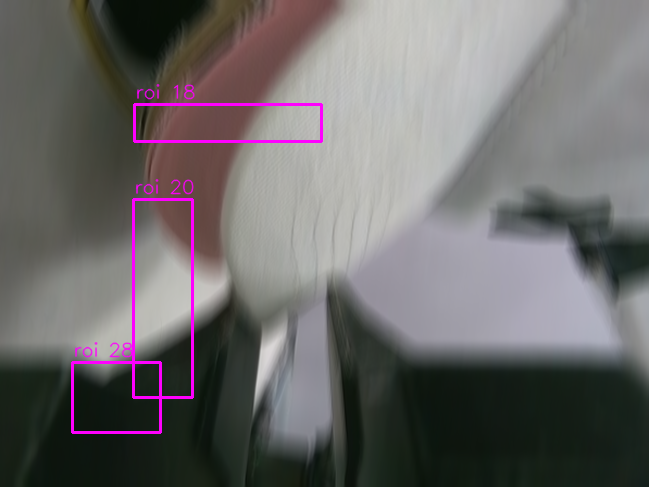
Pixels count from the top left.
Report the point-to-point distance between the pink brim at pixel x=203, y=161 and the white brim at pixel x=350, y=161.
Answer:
37 millimeters
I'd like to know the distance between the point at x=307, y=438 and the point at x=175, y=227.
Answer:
741 millimeters
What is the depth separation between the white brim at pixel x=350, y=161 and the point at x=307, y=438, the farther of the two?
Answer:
673 millimeters
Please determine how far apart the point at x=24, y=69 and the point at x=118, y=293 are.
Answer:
96 millimeters
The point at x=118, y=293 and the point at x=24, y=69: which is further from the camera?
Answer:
the point at x=118, y=293
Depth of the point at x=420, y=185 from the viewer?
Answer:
113 millimeters
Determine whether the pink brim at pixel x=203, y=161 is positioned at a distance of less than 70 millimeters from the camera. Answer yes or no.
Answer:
no
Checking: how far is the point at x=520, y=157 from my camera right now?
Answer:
126 millimeters
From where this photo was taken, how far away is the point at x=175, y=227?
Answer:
116 millimeters
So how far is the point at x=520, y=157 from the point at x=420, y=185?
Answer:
36 millimeters
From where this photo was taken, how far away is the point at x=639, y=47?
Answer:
104 millimeters
